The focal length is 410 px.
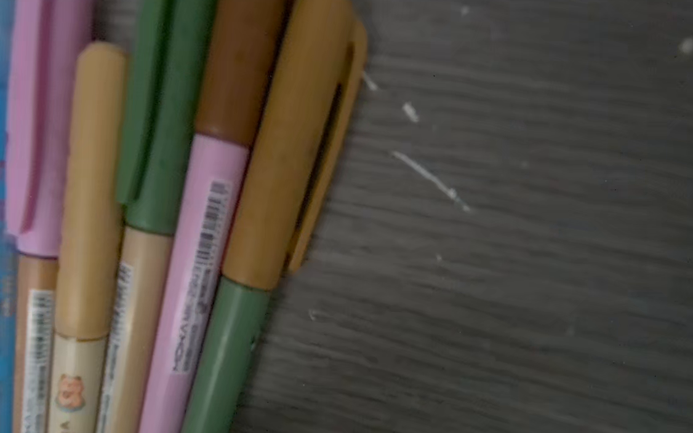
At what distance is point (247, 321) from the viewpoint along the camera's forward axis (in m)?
0.088

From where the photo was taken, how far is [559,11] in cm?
10.0

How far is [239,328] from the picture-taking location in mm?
88

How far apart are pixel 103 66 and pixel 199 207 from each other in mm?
34

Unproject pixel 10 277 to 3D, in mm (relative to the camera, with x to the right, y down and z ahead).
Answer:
(-80, 13, 84)

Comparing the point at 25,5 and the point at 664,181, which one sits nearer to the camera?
the point at 25,5

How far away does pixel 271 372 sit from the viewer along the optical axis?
98 millimetres

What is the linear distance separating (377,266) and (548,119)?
4.4 centimetres

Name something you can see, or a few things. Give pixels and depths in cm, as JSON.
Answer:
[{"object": "green pen", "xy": [220, 390], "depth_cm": 8.8}, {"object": "table", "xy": [578, 351], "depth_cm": 10.3}, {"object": "mustard cap", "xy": [290, 127], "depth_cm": 8.7}]

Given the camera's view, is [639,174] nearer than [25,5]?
No

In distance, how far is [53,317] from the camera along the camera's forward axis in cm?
8.5

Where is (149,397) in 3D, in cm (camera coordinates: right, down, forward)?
(-4.7, 4.1, 8.8)

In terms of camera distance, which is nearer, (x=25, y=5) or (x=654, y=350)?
(x=25, y=5)

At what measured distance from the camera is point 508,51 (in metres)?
0.100

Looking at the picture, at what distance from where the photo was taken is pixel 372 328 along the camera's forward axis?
0.099 m

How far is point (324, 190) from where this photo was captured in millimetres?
95

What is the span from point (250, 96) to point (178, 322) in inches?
1.92

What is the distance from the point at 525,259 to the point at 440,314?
0.021m
